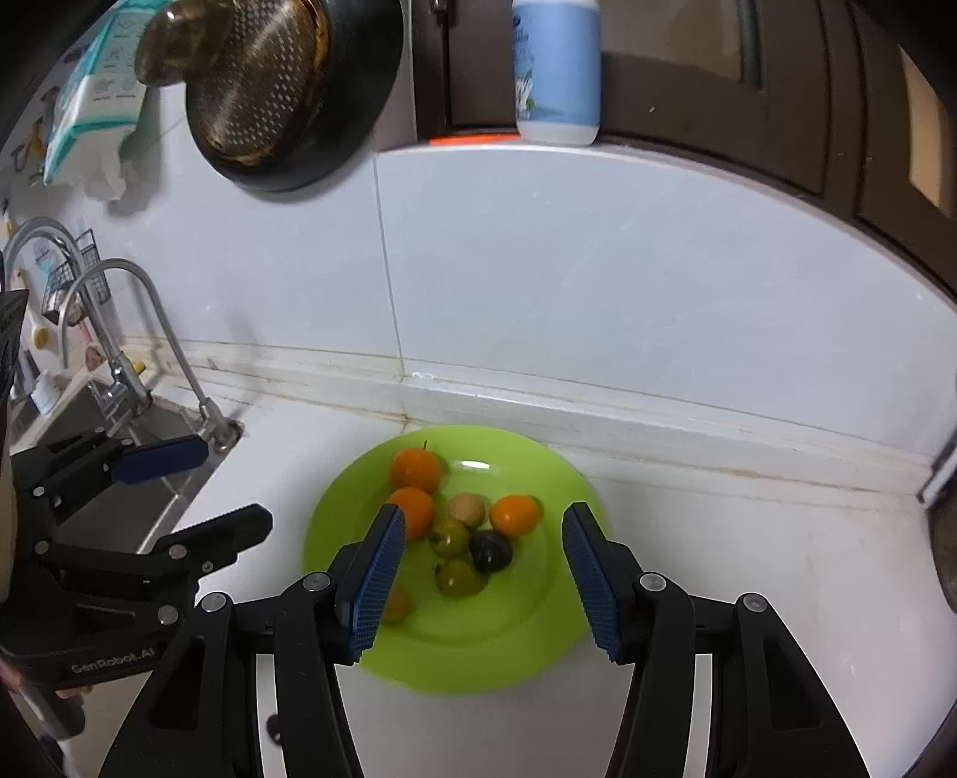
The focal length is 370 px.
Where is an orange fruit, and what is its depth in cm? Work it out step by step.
Position in the image: (516, 514)
Edges: (491, 523), (538, 508)
Span in pixels = √((538 − 491)² + (523 − 508)²) = 49 px
Physical span ≈ 3.4 cm
Depth = focal length × physical span ÷ span in pixels = 370 × 3.4 ÷ 49 = 25.7 cm
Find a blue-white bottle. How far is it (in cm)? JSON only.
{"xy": [563, 114], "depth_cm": 17.5}
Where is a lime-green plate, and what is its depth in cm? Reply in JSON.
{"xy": [483, 641], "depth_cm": 19.8}
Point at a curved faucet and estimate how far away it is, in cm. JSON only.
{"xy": [224, 433], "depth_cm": 35.1}
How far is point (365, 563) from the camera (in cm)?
8.5
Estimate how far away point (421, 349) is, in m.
0.322
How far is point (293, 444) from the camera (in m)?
0.340
